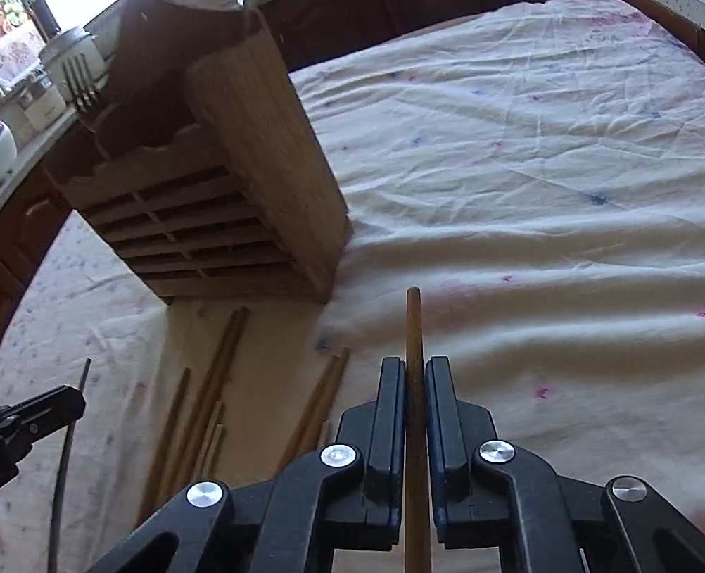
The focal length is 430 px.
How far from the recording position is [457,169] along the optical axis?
0.261 metres

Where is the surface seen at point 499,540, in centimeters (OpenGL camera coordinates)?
(2.4, -4.5, -6.3)

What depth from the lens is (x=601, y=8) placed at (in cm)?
34.7

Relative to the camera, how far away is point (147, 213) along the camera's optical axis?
215 millimetres

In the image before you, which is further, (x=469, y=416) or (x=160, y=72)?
(x=160, y=72)

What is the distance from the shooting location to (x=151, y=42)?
7.65 inches

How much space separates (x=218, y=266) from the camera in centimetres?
23.4

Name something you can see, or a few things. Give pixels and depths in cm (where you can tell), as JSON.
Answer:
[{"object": "holder", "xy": [232, 169], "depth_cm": 17.2}, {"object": "wooden chopstick", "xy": [413, 324]}]

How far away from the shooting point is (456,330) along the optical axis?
0.628ft

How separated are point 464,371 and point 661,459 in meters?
0.090

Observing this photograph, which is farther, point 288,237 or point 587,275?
point 288,237

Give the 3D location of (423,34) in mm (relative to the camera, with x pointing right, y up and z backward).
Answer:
(75, 287, -430)

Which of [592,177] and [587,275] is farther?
[592,177]

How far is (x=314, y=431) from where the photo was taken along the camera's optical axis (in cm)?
18.7

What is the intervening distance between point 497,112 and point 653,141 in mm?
116

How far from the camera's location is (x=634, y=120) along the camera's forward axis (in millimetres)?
226

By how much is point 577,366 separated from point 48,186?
1.434m

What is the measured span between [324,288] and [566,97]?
222 millimetres
